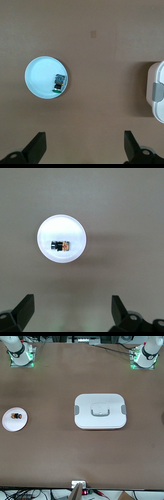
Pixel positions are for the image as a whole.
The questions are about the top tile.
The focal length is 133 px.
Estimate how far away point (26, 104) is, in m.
0.61
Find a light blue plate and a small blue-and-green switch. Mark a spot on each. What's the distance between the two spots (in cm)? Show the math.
Light blue plate: at (40, 80), depth ≈ 59.1 cm
Small blue-and-green switch: at (59, 82), depth ≈ 55.9 cm
Difference in the image plane ≈ 9.5 cm
Depth difference = 59.1 - 55.9 = 3.2 cm
Straight-line distance = √(difference in the image plane² + depth difference²) = √(9.5² + 3.2²) = 10.0 cm
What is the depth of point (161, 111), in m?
0.45
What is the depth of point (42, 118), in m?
0.62
